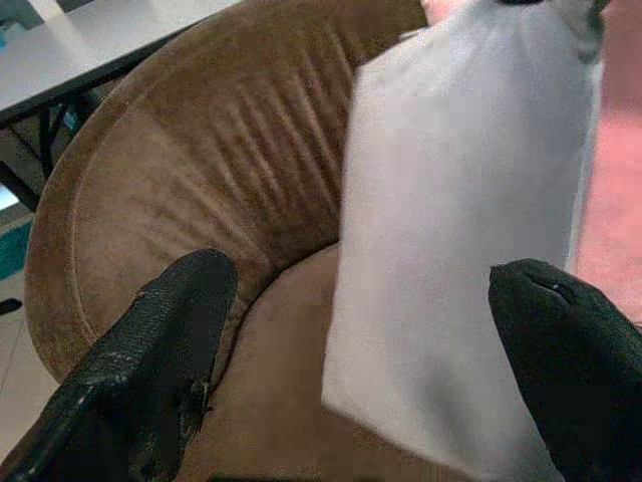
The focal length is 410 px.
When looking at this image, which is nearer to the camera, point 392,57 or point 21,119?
point 392,57

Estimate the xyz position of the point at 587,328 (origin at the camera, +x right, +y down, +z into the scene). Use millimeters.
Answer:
(45, 15, 71)

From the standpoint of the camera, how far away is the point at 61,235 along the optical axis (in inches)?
19.50

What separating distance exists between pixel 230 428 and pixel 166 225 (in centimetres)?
28.4

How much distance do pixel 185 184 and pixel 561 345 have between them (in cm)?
56.6

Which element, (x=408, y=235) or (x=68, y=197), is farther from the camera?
(x=68, y=197)

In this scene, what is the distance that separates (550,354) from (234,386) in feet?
1.857

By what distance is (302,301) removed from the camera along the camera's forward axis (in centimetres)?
64.6

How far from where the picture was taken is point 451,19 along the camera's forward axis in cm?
33.6

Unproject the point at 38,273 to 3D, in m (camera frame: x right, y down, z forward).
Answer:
(-0.345, 0.039, 0.487)

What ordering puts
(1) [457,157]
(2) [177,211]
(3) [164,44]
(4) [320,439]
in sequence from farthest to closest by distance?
(3) [164,44]
(2) [177,211]
(4) [320,439]
(1) [457,157]

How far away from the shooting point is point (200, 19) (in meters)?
0.660

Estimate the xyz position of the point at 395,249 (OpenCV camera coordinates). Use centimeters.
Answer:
(6.0, 0.8, 36.1)

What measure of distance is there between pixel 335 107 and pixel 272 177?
0.139 m

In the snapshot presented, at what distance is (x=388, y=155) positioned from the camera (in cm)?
36.2

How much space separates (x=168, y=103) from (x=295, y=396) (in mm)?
435

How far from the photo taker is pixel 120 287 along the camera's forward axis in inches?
19.68

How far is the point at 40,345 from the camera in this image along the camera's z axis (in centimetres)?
47.3

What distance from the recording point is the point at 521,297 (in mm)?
90

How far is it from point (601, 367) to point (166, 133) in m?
0.593

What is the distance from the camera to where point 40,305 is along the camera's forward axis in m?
0.477

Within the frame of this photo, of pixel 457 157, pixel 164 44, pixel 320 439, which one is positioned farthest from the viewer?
pixel 164 44

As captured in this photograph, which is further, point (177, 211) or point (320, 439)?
point (177, 211)
